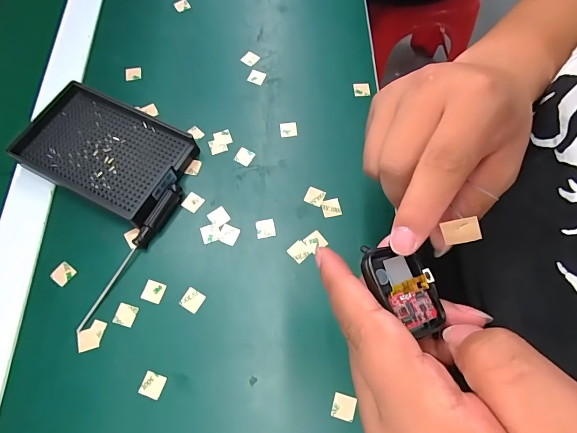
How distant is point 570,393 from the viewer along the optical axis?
10.7 centimetres

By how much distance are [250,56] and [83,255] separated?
0.813 feet

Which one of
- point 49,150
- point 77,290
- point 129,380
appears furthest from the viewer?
point 49,150

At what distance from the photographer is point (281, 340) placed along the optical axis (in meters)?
0.264

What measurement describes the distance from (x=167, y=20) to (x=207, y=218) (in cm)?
24.9

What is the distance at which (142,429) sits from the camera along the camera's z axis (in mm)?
243

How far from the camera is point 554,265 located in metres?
0.219

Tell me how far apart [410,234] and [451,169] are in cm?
3.4

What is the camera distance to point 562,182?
0.224 meters

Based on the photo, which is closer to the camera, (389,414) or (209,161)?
(389,414)

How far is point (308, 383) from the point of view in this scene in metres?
0.254

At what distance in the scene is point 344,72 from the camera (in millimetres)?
361

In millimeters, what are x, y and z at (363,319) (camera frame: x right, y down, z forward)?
(30, 41, 140)

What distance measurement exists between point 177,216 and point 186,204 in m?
0.013

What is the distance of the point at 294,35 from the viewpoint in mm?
382

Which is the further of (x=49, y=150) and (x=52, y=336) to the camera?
(x=49, y=150)

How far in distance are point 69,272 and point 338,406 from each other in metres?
0.231

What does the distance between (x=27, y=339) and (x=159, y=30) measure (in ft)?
1.055

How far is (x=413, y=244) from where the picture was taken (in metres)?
0.163

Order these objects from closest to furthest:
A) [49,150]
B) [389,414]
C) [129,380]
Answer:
[389,414]
[129,380]
[49,150]

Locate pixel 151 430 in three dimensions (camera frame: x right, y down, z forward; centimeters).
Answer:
(-9.4, 14.7, 24.3)

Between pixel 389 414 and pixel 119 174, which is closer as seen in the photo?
pixel 389 414

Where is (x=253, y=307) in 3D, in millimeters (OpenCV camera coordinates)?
(-27, 70, 272)
